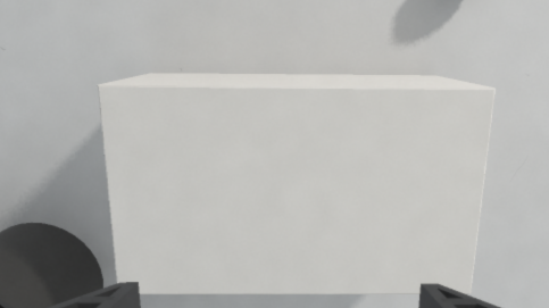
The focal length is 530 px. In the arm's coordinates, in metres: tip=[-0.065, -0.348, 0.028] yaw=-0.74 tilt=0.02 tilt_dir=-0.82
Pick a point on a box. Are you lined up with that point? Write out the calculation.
Box: pixel (295, 182)
Where the gripper would land: (281, 185)
Gap right in the image: about 0.006 m
Gap up in the image: about 0.001 m
Image right, in the arm's axes = (cos(yaw), sin(yaw)) = (cos(-0.74), sin(-0.74)) = (0.738, -0.674)
Image up, in the arm's axes = (-sin(yaw), cos(yaw)) = (0.674, 0.738)
Move = gap right * image right + gap up * image up = 0.006 * (0.738, -0.674) + 0.001 * (0.674, 0.738) = (0.005, -0.003) m
Goal = tip + move = (-0.065, -0.348) + (0.005, -0.003) = (-0.060, -0.351) m
Distance to move = sqrt(0.005^2 + (-0.003)^2) = 0.006 m
Lined up (within 0.02 m)? 0.006 < 0.02, so yes
